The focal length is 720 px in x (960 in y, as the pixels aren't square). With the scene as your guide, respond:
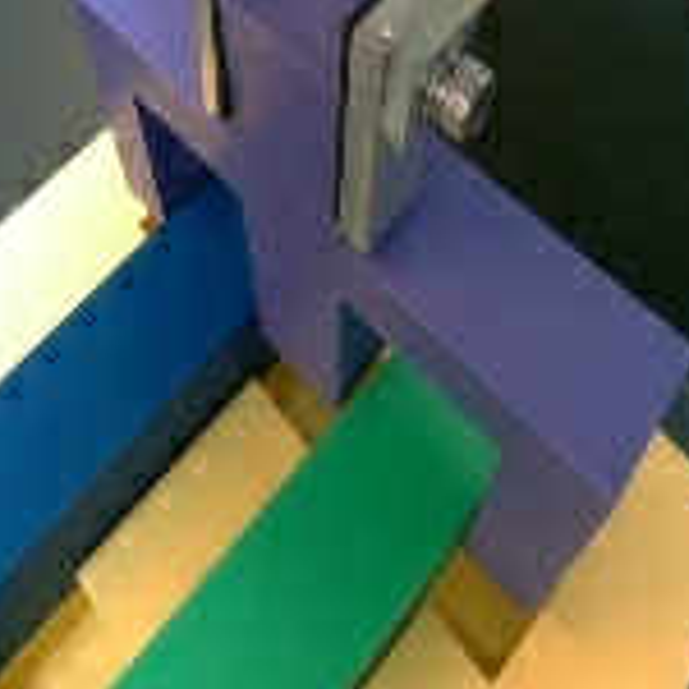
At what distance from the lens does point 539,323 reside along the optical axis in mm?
147

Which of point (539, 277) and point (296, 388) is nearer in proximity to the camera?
point (539, 277)

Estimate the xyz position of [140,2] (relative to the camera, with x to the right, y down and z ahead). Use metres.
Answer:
(-0.054, -0.067, 0.180)

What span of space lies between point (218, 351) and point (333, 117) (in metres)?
0.088

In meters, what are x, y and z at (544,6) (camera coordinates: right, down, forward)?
(0.073, -0.094, 0.267)

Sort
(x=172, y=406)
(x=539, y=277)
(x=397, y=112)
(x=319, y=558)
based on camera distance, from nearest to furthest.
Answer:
(x=397, y=112)
(x=539, y=277)
(x=319, y=558)
(x=172, y=406)

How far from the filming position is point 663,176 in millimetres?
267

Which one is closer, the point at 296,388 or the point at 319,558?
the point at 319,558

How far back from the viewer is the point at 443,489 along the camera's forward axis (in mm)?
191

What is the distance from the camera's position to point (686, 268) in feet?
0.908

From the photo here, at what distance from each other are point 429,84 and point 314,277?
0.213ft

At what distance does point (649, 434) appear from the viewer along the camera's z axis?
14.0cm

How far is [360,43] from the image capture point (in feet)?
0.369

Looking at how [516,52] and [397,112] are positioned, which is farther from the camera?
[516,52]

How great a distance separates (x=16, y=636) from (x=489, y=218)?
0.512 ft

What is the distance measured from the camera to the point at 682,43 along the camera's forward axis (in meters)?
0.237

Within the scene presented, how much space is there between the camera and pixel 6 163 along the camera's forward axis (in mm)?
322

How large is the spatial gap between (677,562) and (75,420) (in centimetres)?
17.1

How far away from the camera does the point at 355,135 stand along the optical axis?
127mm

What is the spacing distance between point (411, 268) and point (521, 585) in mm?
75

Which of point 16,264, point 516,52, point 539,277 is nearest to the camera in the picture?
point 539,277

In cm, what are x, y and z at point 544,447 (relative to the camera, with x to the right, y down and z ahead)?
(3.7, 1.4, 14.2)

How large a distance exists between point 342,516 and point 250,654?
34 millimetres
